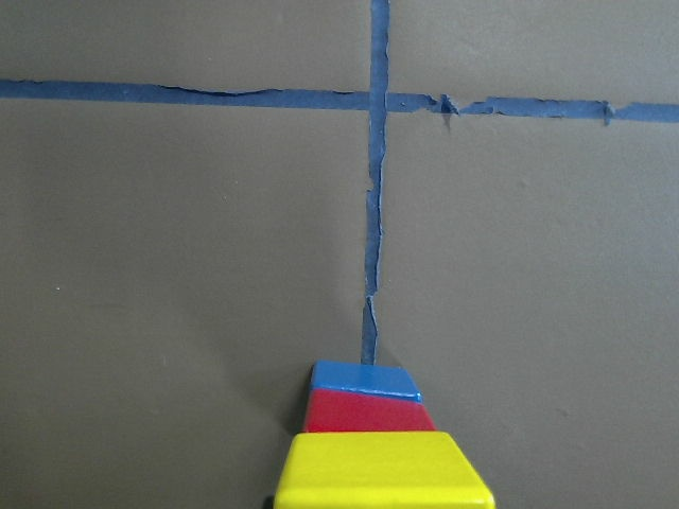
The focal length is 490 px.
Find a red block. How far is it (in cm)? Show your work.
Position in the image: (393, 410)
Edges: (308, 410), (425, 410)
Apparent size = 425 − 308 = 117 px
True size ≈ 5.0 cm
Depth = focal length × true size / apparent size = 490 × 5.0 / 117 = 20.9 cm
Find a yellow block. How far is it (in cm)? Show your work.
Position in the image: (389, 469)
Edges: (283, 470), (474, 470)
Apparent size = 474 − 283 = 191 px
True size ≈ 5.1 cm
Depth = focal length × true size / apparent size = 490 × 5.1 / 191 = 13.1 cm
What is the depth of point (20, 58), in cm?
26.0
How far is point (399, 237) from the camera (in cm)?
26.6
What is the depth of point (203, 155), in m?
0.263
